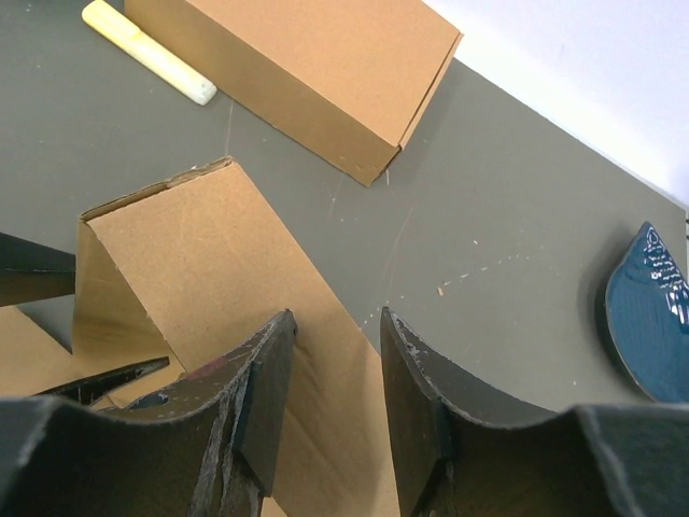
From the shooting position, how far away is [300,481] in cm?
13.8

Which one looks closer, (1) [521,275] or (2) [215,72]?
(2) [215,72]

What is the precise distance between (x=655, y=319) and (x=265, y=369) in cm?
52.3

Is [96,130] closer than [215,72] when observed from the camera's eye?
Yes

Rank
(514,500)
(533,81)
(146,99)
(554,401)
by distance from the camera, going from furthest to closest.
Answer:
(533,81), (554,401), (146,99), (514,500)

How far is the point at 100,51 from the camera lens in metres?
0.347

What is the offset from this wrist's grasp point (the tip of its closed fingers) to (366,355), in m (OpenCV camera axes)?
(0.012, 0.015, 0.011)

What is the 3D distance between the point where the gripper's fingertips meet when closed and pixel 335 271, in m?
0.214

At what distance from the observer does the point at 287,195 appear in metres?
0.369

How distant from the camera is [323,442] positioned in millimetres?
145

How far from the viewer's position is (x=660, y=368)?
447mm

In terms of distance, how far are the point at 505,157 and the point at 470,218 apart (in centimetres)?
10.7

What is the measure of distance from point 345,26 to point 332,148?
108mm

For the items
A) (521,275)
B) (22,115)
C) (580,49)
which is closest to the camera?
(22,115)

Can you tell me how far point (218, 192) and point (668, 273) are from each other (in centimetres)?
54.5

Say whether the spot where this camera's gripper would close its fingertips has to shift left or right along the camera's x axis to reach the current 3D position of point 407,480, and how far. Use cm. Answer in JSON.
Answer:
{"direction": "right", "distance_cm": 1.7}

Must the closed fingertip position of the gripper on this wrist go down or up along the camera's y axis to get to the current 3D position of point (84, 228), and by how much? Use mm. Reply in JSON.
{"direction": "up", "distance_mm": 31}

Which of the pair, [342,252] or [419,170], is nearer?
[342,252]

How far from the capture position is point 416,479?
81 millimetres

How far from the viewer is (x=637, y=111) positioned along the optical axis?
528 millimetres

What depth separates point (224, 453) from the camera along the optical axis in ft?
0.212

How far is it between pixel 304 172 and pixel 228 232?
24.0cm

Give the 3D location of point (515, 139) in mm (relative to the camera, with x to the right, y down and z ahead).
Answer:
(206, -148, 507)

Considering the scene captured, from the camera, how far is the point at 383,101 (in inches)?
14.21

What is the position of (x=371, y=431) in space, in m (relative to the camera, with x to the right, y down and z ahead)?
(0.010, 0.061, 0.153)

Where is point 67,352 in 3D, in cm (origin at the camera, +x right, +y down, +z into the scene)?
(-17.9, 5.8, 27.0)

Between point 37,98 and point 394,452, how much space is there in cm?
36.6
